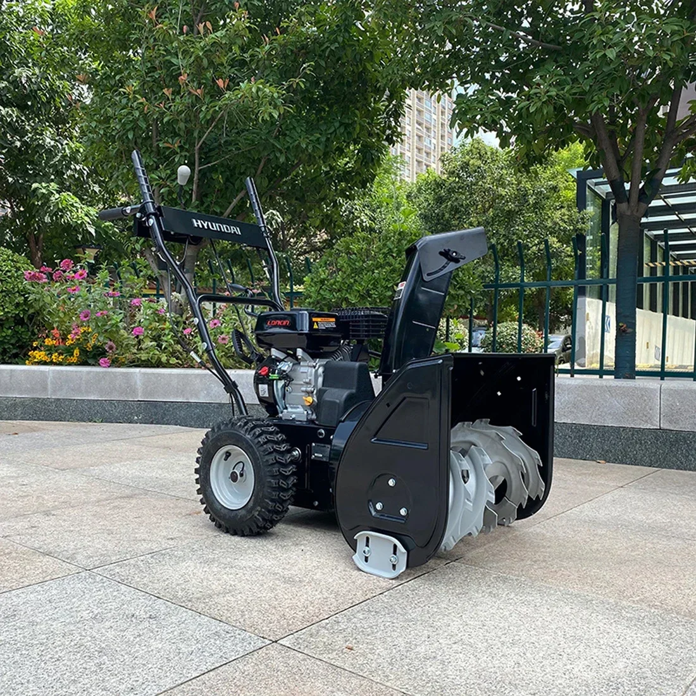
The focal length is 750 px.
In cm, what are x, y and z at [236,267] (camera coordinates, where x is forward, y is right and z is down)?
(1340, -200, -144)

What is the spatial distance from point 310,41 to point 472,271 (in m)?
3.66

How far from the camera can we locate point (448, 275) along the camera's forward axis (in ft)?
12.8

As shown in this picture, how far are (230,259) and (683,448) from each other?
876 centimetres

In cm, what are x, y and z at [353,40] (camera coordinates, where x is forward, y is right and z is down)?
(880, 6, -362)

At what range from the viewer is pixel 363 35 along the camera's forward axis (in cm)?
891

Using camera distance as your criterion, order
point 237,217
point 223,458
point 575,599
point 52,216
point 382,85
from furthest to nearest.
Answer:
point 52,216, point 237,217, point 382,85, point 223,458, point 575,599

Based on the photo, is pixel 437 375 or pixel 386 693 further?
pixel 437 375

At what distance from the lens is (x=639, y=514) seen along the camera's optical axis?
15.1 ft

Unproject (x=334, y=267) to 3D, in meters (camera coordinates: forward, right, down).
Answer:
(7.82, -0.14, -0.84)

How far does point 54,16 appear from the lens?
47.4 feet

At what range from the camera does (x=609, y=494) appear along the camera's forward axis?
5129mm

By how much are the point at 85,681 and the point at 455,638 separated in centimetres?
125

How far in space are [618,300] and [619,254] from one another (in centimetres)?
41

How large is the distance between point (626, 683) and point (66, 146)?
1475 centimetres

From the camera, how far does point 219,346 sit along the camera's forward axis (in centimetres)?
838

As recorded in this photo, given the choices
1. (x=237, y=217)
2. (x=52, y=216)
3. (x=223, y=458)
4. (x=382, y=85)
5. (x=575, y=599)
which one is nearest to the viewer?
(x=575, y=599)

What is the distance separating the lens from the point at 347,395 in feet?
12.9

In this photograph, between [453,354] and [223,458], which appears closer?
[453,354]

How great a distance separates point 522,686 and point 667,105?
5967 millimetres

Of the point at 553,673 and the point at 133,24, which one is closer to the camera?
the point at 553,673

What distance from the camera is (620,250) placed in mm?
6602

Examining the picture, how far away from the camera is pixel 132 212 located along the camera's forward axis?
171 inches
